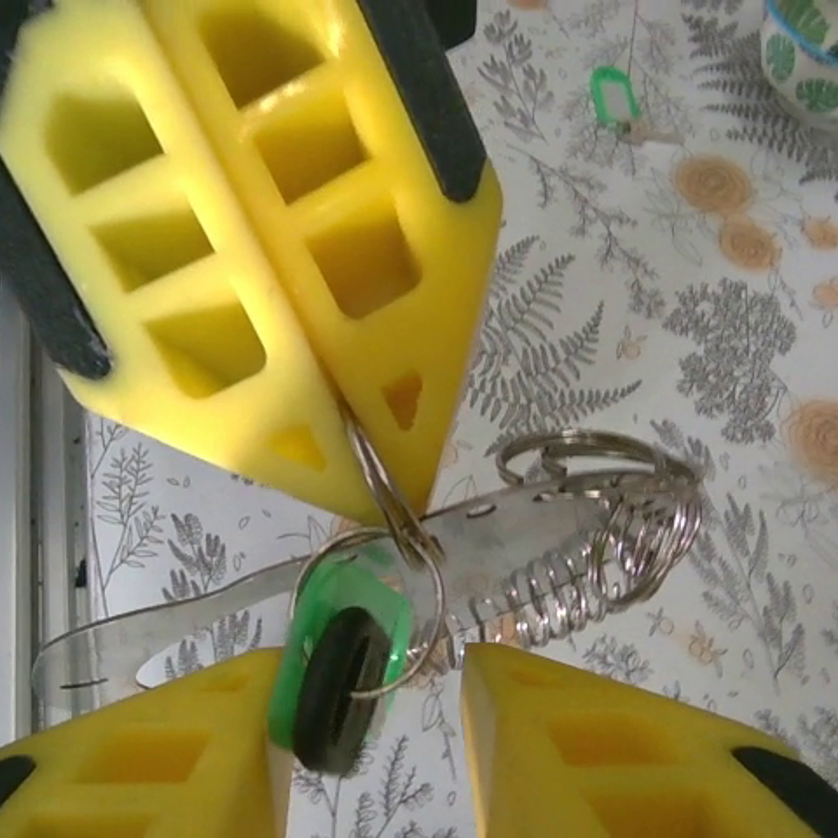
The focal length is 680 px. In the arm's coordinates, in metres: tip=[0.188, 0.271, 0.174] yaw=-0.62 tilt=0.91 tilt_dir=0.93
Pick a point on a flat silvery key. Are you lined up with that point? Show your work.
Flat silvery key: at (156, 632)
Where the gripper would land, going straight down: (380, 678)
Error right in the picture ≈ -0.077 m
Error up in the picture ≈ 0.035 m
Picture right, in the arm's axes = (cos(yaw), sin(yaw)) = (cos(-0.62), sin(-0.62)) = (0.814, -0.581)
Picture up, in the arm's axes = (-sin(yaw), cos(yaw)) = (0.581, 0.814)
Move = error right × picture right + error up × picture up = -0.077 × (0.814, -0.581) + 0.035 × (0.581, 0.814) = (-0.042, 0.073) m
Target = tip + move = (0.188, 0.271) + (-0.042, 0.073) = (0.146, 0.344) m
Length of the move = √((-0.042)² + 0.073²) = 0.084 m
Lined up (within 0.02 m)? 0.084 ≥ 0.02, so no
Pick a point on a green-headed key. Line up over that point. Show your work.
Green-headed key: at (611, 96)
Where the gripper would land, going straight down: (380, 678)
Error right in the picture ≈ 0.141 m
Error up in the picture ≈ 0.318 m
Picture right, in the arm's axes = (cos(yaw), sin(yaw)) = (cos(-0.62), sin(-0.62)) = (0.814, -0.581)
Picture up, in the arm's axes = (-sin(yaw), cos(yaw)) = (0.581, 0.814)
Move = error right × picture right + error up × picture up = 0.141 × (0.814, -0.581) + 0.318 × (0.581, 0.814) = (0.300, 0.177) m
Target = tip + move = (0.188, 0.271) + (0.300, 0.177) = (0.488, 0.448) m
Length of the move = √(0.300² + 0.177²) = 0.348 m
Lined up already (within 0.02 m)? 0.348 ≥ 0.02, so no
